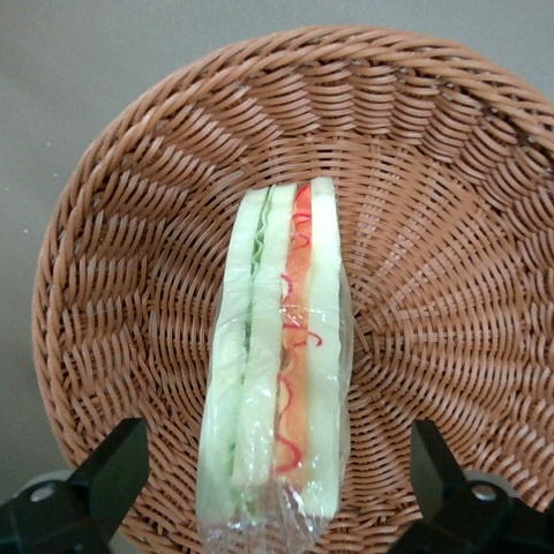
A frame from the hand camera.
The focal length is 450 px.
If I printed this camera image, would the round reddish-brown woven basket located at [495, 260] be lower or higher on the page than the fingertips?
The round reddish-brown woven basket located at [495, 260] is higher in the camera image.
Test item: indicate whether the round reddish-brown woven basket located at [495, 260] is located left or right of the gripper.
Right.
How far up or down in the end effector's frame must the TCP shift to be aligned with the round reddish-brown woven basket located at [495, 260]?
Move 51 mm up.
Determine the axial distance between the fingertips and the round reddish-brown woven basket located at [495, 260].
85 mm along the approach axis.
